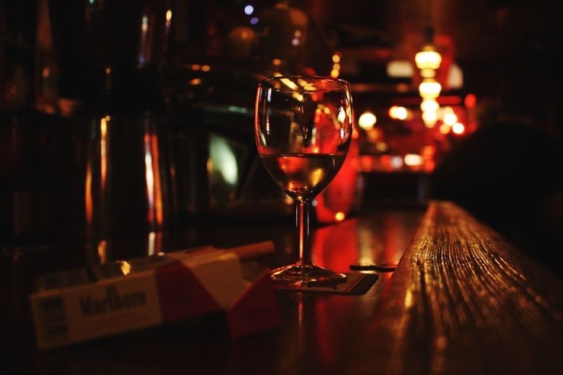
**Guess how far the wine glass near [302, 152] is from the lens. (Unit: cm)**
62

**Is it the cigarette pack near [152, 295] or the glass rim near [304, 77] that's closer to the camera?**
cigarette pack

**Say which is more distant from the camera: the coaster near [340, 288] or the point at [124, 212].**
point at [124, 212]

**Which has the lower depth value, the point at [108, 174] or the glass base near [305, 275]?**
glass base near [305, 275]

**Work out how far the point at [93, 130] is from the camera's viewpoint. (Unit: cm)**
88

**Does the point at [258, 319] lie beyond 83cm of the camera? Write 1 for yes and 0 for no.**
0

